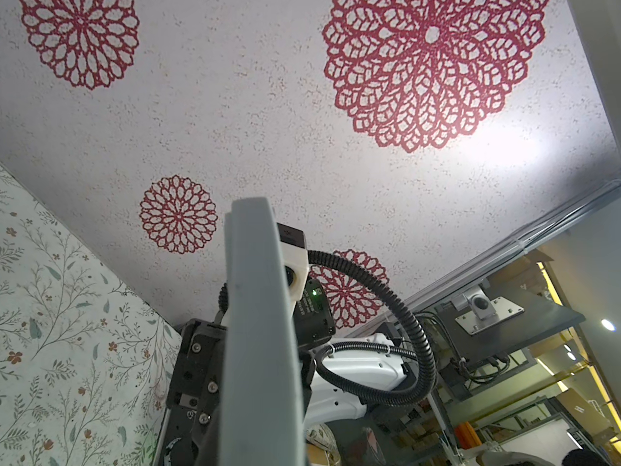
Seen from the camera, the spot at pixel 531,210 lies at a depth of 800 millimeters.
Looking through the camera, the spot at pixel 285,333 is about 73 millimeters away.
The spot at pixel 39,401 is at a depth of 383 millimeters.
